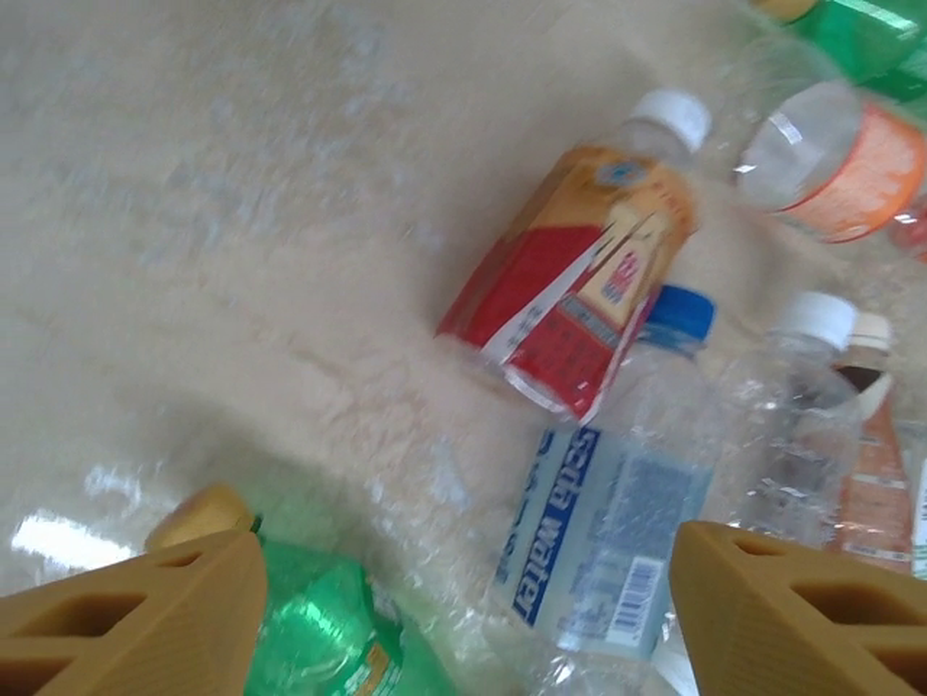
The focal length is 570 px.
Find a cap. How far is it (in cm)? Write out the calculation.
Pixel: (681, 112)
Edges: (644, 96), (707, 132)
Apparent size = sqrt((707 - 644)^2 + (132 - 96)^2) = 73 px
Actual size ≈ 2.8 cm
Depth = focal length * actual size / apparent size = 570 * 2.8 / 73 = 21.9 cm
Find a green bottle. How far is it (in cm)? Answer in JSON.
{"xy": [874, 36], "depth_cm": 24.0}
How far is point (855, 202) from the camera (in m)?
0.23
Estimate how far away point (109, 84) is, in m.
0.19
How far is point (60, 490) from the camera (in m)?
0.19
